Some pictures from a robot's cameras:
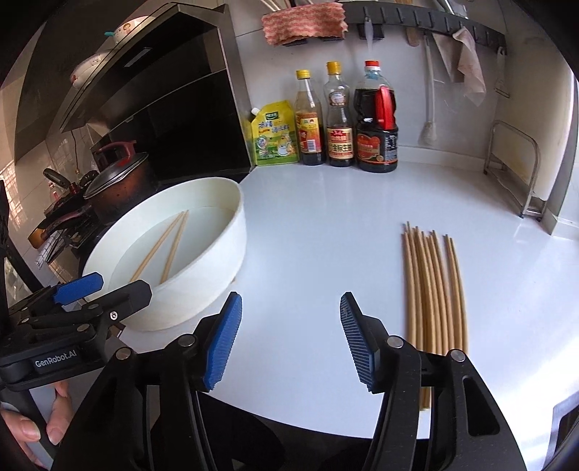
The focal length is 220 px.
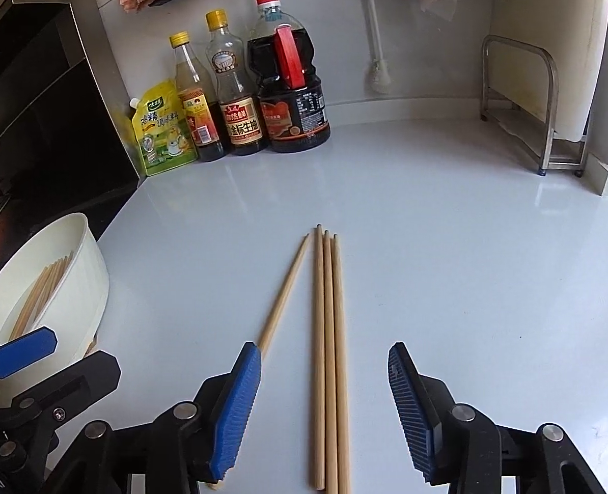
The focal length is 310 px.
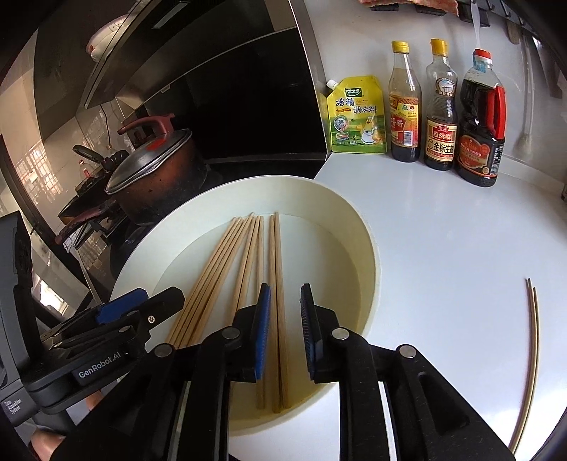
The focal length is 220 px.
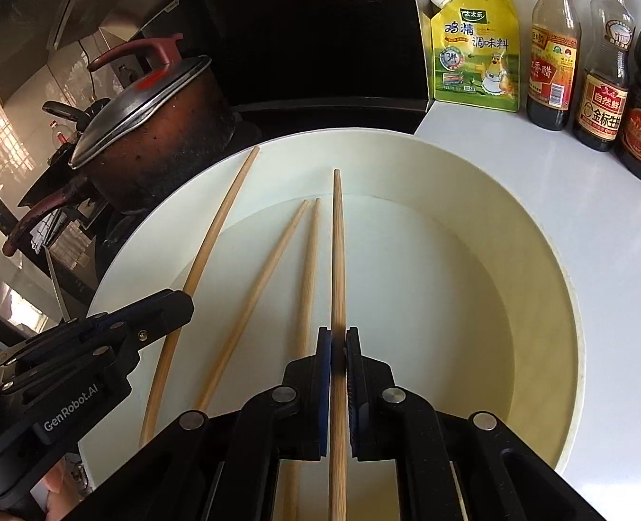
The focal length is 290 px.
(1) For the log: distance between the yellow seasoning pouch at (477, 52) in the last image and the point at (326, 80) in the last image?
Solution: ~9.1 in
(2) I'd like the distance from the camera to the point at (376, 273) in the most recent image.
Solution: ~7.2 in
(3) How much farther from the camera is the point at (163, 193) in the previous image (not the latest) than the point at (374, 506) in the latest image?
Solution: 7.6 in
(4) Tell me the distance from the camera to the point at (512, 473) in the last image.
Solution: ~1.8 in
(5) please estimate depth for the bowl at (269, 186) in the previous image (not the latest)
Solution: ~11.0 in
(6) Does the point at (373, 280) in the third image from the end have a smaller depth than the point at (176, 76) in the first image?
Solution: yes
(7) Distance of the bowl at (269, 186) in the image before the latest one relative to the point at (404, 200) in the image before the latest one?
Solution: ~8.2 in
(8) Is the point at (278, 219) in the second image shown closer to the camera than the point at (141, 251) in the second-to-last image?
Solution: no
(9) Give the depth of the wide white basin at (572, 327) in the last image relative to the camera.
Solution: ~3.1 in
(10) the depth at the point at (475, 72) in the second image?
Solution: ~17.1 in
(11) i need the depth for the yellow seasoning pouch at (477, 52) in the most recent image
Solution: ~10.9 in
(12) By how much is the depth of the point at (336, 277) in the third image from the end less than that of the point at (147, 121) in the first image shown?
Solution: 10.9 in
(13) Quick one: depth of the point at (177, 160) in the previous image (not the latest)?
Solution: ~11.5 in
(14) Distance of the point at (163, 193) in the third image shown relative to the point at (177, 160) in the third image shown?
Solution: ~2.2 in
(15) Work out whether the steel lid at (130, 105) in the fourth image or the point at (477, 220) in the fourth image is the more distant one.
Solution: the steel lid at (130, 105) in the fourth image
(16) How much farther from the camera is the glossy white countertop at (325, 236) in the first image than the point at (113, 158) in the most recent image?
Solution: 4.9 in
